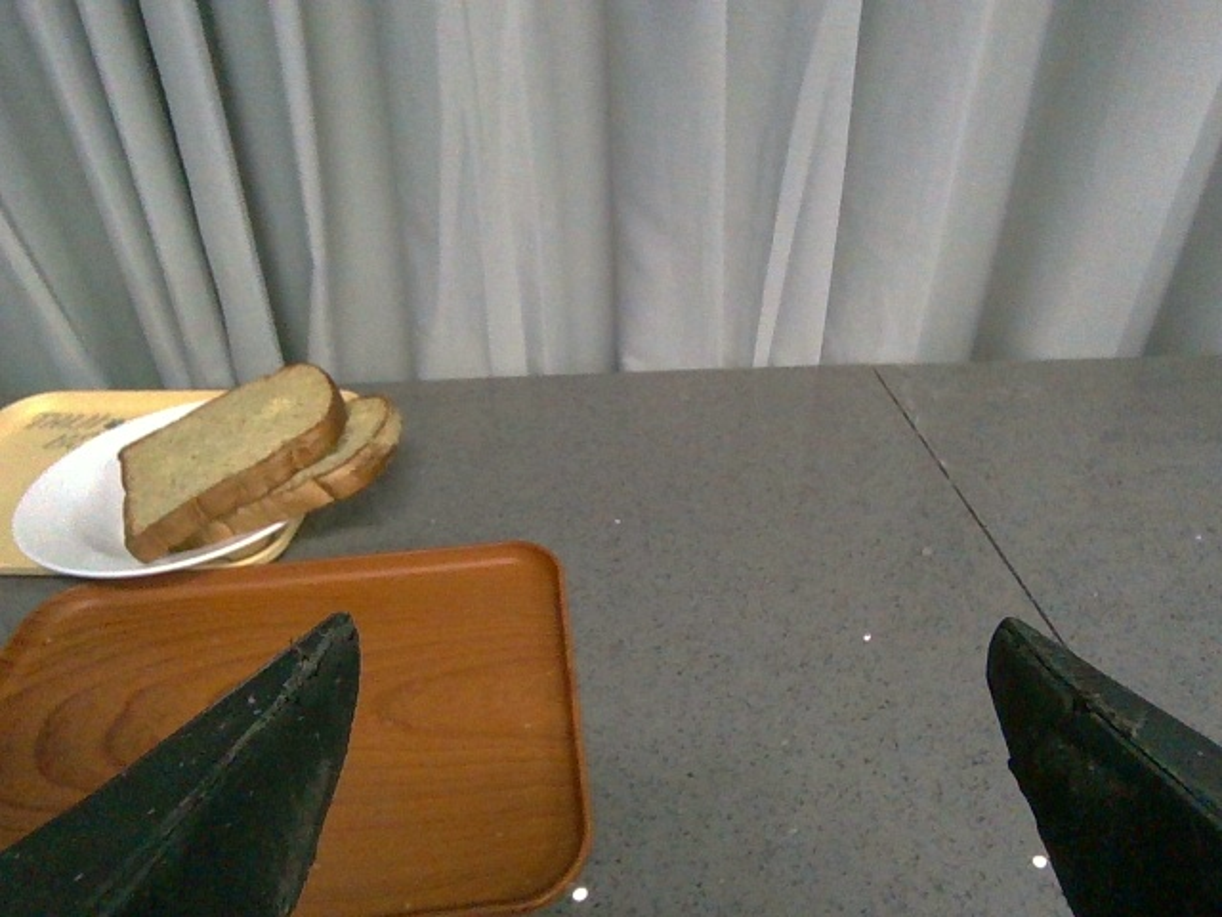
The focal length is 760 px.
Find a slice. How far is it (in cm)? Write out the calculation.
Location: (210, 463)
Opposite edges: (124, 513), (335, 386)
Size in the image = √((335 - 124)² + (513 - 386)²) = 246 px
True size ≈ 14.7 cm
Distance from the camera = focal length × true size / size in the image = 760 × 14.7 / 246 = 45.4 cm
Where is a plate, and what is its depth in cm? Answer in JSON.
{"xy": [69, 514], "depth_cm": 51.2}
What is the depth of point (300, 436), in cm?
45.8
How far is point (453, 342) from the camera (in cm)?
67.3
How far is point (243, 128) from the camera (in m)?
0.58
